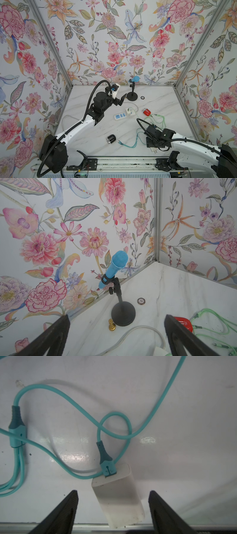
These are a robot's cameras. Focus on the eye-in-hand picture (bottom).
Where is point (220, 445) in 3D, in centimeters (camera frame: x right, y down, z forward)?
(12.2, 0.1, 12.7)

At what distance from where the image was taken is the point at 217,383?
10.6cm

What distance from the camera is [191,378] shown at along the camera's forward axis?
0.103 meters

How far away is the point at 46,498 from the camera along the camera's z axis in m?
0.136

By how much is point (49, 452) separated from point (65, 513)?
0.235 feet

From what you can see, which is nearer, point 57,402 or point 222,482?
point 57,402

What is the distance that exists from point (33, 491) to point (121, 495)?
121mm

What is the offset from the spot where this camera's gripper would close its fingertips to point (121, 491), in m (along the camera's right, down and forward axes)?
(0.008, -0.002, 0.009)

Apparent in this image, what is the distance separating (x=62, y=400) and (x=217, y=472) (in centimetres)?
20.7

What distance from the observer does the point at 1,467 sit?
4.70 inches

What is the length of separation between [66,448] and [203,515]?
21.4cm

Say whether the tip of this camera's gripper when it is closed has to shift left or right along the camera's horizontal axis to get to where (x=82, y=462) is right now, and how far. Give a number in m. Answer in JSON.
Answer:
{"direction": "left", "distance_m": 0.042}

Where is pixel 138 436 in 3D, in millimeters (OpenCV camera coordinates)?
(23, -9, 118)

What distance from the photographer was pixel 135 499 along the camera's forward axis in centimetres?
10.9

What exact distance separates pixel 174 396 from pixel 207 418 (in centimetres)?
4.6

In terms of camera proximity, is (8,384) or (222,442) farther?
(222,442)

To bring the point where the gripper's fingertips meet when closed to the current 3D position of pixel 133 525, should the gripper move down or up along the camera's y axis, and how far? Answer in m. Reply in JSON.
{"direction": "down", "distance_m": 0.069}

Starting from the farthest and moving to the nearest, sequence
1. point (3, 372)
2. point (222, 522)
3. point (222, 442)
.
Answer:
point (222, 522)
point (222, 442)
point (3, 372)

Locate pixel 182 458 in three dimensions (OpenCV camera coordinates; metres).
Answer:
(0.079, 0.016, 0.130)

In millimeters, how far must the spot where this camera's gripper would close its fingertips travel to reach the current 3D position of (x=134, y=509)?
32

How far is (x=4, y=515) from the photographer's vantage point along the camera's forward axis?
141mm

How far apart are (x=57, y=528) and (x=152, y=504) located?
0.077 m

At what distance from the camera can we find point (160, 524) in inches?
3.31

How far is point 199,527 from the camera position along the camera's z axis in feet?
0.539

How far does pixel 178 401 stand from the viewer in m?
0.109

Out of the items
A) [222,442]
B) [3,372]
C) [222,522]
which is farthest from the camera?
[222,522]
